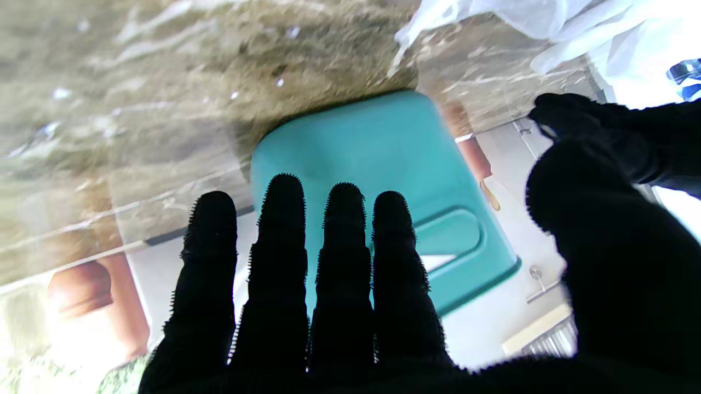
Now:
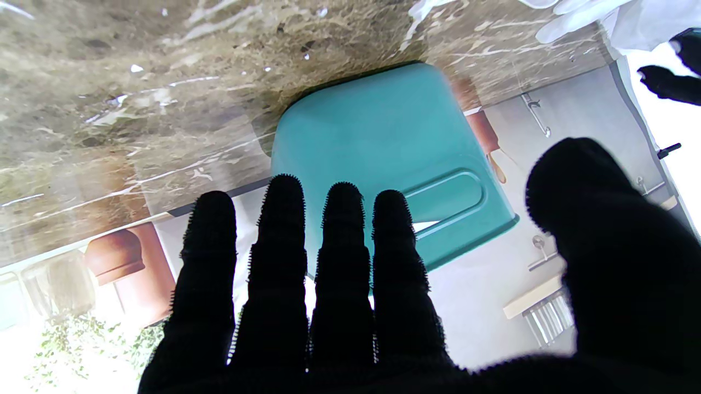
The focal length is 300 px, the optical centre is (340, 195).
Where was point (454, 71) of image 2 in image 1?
[445, 98]
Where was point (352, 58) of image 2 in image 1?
[333, 84]
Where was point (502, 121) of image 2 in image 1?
[494, 148]
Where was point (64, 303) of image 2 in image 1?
[20, 344]
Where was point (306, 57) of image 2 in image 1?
[280, 82]
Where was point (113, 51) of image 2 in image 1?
[23, 73]
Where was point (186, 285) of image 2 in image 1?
on the gripper
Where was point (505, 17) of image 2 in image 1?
[499, 44]
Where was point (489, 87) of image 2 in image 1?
[481, 115]
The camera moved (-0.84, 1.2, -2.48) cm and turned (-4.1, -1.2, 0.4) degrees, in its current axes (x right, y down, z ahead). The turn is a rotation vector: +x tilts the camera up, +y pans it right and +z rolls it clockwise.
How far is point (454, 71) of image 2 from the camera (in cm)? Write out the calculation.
Same point in image 1: (445, 98)
Lens distortion: small
Without the rotation = (445, 98) rotated by (4.1, 1.2, -0.4) degrees = (454, 72)
Shift in y = 72 - 71 = 1 px, too small to triangulate
Estimated depth ≈ 31.2 cm
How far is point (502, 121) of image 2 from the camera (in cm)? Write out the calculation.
Same point in image 1: (494, 148)
Lens distortion: small
Without the rotation = (494, 148) rotated by (4.1, 1.2, -0.4) degrees = (504, 124)
Shift in y = 124 - 121 = 3 px, too small to triangulate
Estimated depth ≈ 73.9 cm
